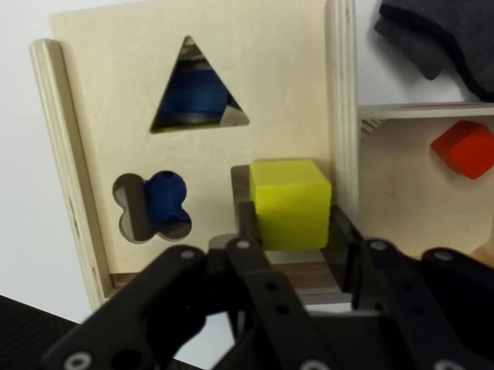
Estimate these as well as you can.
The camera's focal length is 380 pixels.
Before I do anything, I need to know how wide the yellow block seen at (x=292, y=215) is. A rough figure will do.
3 centimeters
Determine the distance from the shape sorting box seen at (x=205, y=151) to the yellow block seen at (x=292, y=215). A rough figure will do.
5 centimeters
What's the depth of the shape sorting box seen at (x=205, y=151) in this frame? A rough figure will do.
18 centimeters
